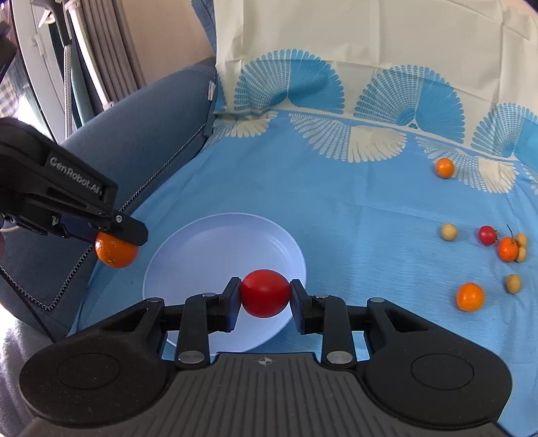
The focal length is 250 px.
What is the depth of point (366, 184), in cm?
39.3
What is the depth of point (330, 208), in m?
0.368
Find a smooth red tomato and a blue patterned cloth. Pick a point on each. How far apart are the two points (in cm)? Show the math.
Smooth red tomato: pixel (265, 293), depth ≈ 11.9 cm
Blue patterned cloth: pixel (353, 215), depth ≈ 35.3 cm
Offset in the image plane ≈ 13.6 cm
Depth offset = 35.3 − 11.9 = 23.4 cm
Total distance = √(offset in the image plane² + depth offset²) = √(13.6² + 23.4²) = 27.1 cm
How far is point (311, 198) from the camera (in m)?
0.385
